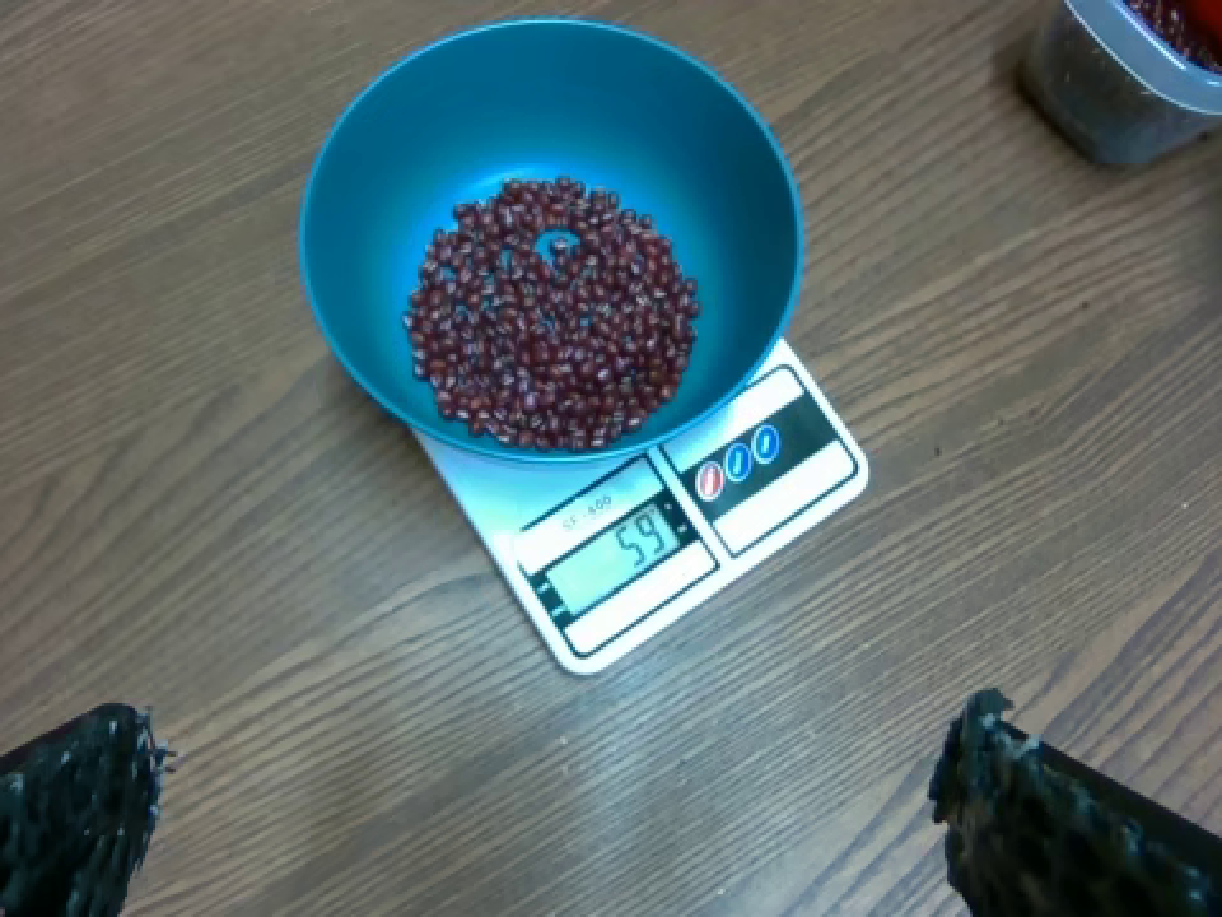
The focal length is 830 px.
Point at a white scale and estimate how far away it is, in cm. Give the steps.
Location: (619, 536)
Edges: (497, 561), (805, 371)
Size in the image = sqrt((805 - 497)^2 + (561 - 371)^2) = 362 px
Actual size: about 15.1 cm
Depth = focal length * actual size / size in the image = 830 * 15.1 / 362 = 34.6 cm
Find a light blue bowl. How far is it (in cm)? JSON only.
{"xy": [535, 98], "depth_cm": 32.4}
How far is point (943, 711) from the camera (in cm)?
33.0
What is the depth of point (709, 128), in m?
0.308
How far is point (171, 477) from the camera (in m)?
0.354
